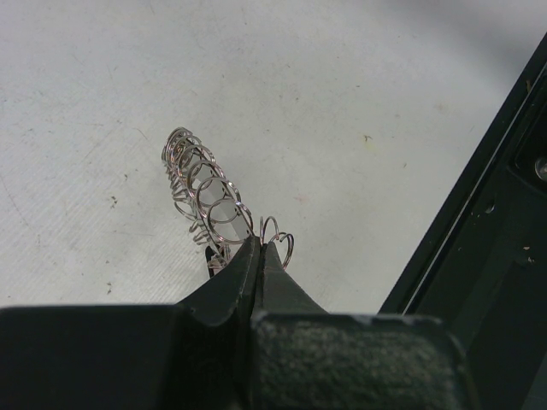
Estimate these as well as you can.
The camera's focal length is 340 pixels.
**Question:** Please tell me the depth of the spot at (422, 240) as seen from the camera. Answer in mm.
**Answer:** Maybe 345 mm.

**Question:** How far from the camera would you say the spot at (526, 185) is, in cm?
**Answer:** About 37.0 cm.

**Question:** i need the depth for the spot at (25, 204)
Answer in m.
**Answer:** That's 0.304 m.

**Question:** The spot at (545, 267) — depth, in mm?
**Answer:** 352 mm or so.

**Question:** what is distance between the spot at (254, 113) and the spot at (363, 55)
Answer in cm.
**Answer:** The distance is about 14.7 cm.

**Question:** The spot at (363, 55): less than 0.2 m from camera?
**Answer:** No

